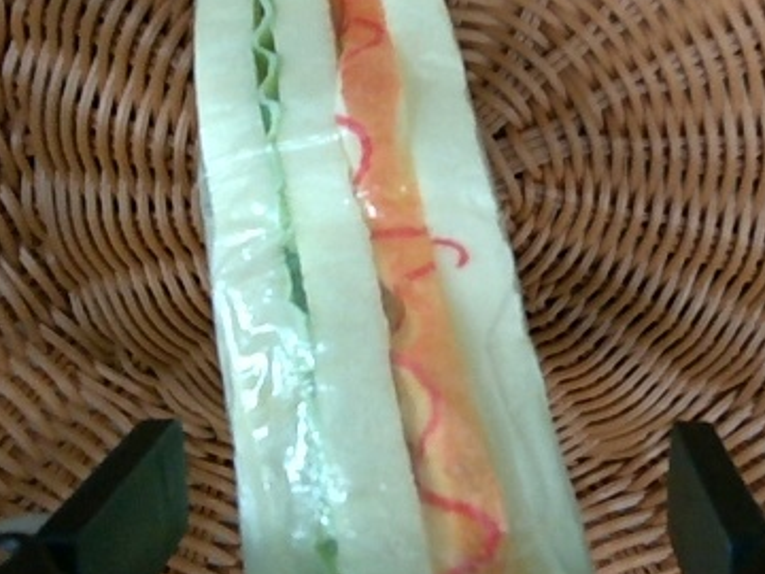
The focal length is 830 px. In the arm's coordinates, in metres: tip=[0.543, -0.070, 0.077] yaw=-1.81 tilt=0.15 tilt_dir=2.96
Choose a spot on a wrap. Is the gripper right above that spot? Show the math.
Wrap: pixel (417, 511)
Where the gripper would land: (433, 434)
Gap right in the image ≈ 0.001 m
Gap up in the image ≈ 0.018 m (measured in the arm's xy plane; from this camera angle, the point appears below the landing spot)
Image right, in the arm's axes = (cos(yaw), sin(yaw)) = (cos(-1.81), sin(-1.81)) = (-0.237, -0.972)
Image up, in the arm's axes = (-sin(yaw), cos(yaw)) = (0.972, -0.237)
Move = gap right × image right + gap up × image up = 0.001 × (-0.237, -0.972) + 0.018 × (0.972, -0.237) = (0.017, -0.005) m
New position = tip + move = (0.543, -0.070) + (0.017, -0.005) = (0.560, -0.075) m
Distance to move = √(0.017² + (-0.005)²) = 0.018 m
Lined up (within 0.02 m)? 0.018 < 0.02, so yes
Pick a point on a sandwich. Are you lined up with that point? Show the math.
Sandwich: pixel (372, 328)
Where the gripper would land: (433, 434)
Gap right in the image ≈ -0.007 m
Gap up in the image ≈ 0.036 m
Image right, in the arm's axes = (cos(yaw), sin(yaw)) = (cos(-1.81), sin(-1.81)) = (-0.237, -0.972)
Image up, in the arm's axes = (-sin(yaw), cos(yaw)) = (0.972, -0.237)
Move = gap right × image right + gap up × image up = -0.007 × (-0.237, -0.972) + 0.036 × (0.972, -0.237) = (0.037, -0.002) m
New position = tip + move = (0.543, -0.070) + (0.037, -0.002) = (0.580, -0.072) m
Distance to move = √(0.037² + (-0.002)²) = 0.037 m
Lined up (within 0.02 m)? 0.037 ≥ 0.02, so no
